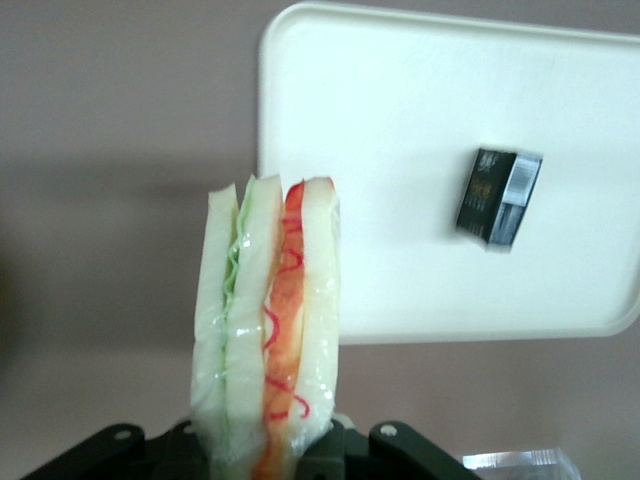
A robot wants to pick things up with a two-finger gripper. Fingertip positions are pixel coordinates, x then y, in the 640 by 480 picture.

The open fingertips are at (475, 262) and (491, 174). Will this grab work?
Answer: No

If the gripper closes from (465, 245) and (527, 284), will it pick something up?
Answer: No

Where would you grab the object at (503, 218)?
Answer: [[450, 186], [530, 207]]

